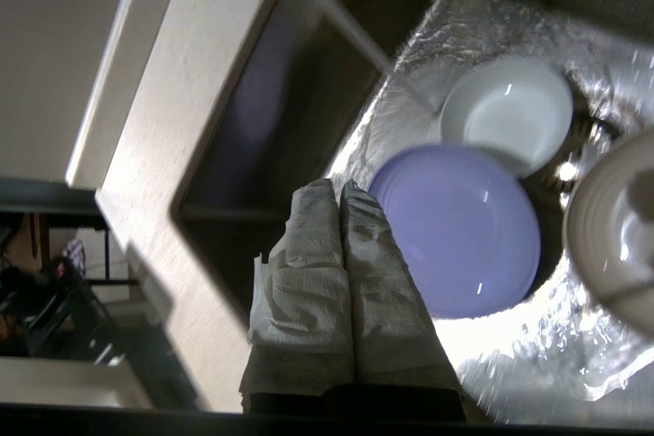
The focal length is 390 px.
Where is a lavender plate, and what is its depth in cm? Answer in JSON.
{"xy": [453, 200], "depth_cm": 40.3}
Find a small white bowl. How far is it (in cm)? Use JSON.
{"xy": [507, 112], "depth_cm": 40.8}
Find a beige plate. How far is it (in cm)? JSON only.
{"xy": [623, 229], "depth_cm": 34.6}
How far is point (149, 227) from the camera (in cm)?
46.0
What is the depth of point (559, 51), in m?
0.376
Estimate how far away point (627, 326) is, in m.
0.354
